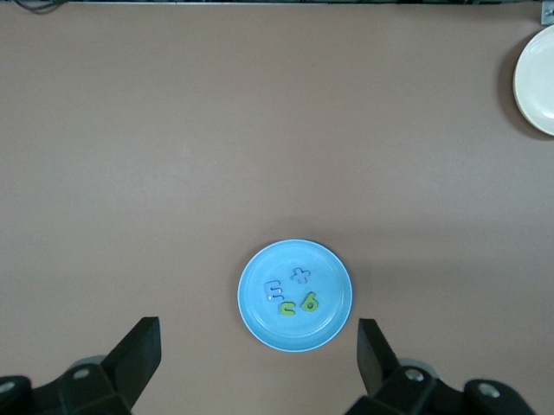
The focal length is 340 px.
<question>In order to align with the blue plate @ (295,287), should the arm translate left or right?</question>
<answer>Right</answer>
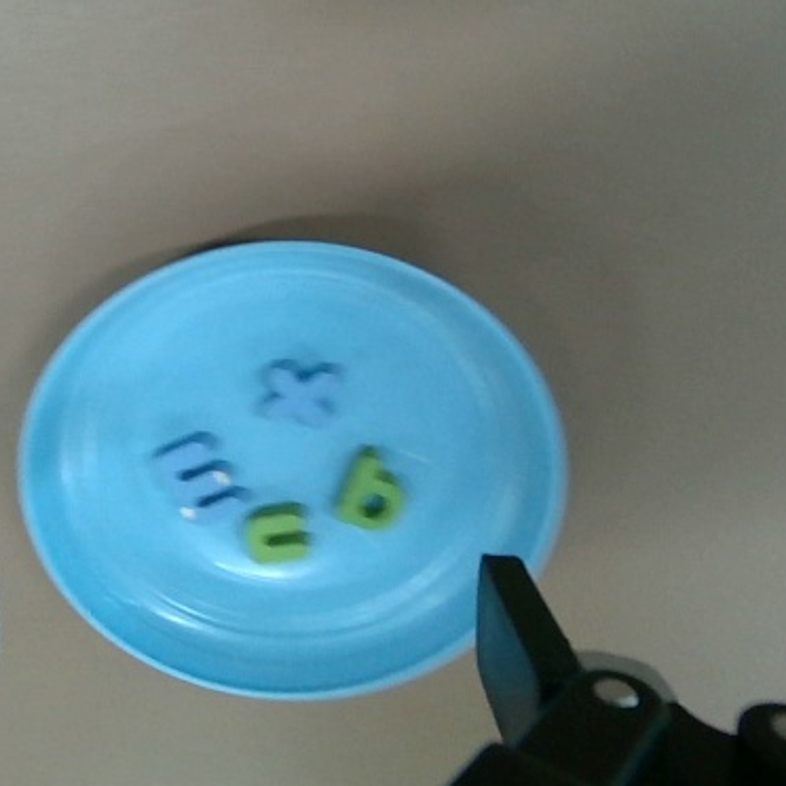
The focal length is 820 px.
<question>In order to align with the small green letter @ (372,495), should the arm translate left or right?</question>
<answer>Right</answer>
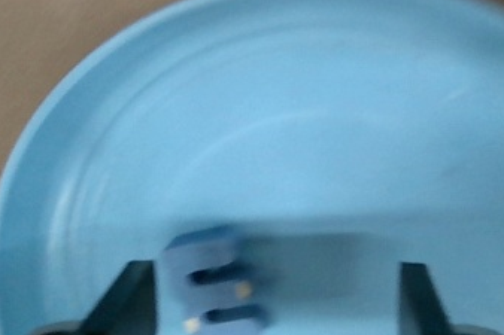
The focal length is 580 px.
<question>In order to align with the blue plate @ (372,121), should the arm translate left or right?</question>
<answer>Right</answer>
